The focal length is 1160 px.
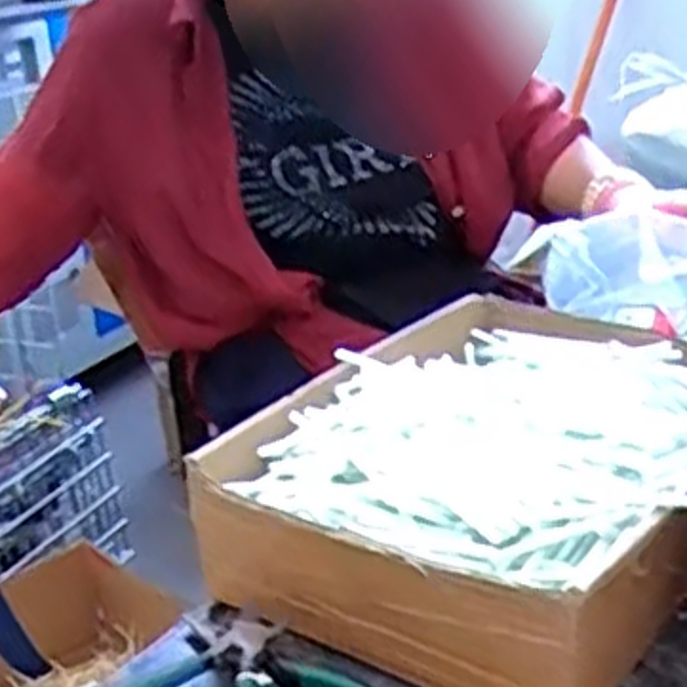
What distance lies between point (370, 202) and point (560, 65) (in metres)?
1.062

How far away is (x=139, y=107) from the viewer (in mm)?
1069

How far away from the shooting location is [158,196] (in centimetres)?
113.5

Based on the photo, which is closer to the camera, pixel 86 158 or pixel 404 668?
pixel 404 668

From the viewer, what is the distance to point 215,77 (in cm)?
104.4

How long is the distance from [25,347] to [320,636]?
1023mm

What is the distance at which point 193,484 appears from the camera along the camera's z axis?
62.9 centimetres

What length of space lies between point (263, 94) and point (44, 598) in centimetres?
57.6

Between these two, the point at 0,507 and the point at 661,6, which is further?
the point at 661,6

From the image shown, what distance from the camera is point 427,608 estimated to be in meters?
0.553

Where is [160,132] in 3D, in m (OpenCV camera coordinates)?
(-0.170, -0.196, 1.092)

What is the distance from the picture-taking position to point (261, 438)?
66.6cm

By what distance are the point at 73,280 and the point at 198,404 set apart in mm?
981

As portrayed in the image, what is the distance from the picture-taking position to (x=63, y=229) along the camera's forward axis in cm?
116.5

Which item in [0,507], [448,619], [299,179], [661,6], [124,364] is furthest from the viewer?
[124,364]

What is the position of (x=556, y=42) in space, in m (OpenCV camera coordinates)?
(0.368, -0.517, 2.026)

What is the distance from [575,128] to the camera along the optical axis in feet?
3.774

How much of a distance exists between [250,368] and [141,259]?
179mm

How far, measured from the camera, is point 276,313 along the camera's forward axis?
1099 millimetres

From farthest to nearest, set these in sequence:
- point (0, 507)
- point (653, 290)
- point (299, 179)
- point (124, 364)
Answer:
point (124, 364) → point (0, 507) → point (299, 179) → point (653, 290)

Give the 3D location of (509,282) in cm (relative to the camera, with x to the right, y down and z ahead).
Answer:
(18.6, -6.8, 130.6)

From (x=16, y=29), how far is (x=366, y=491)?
1.553m
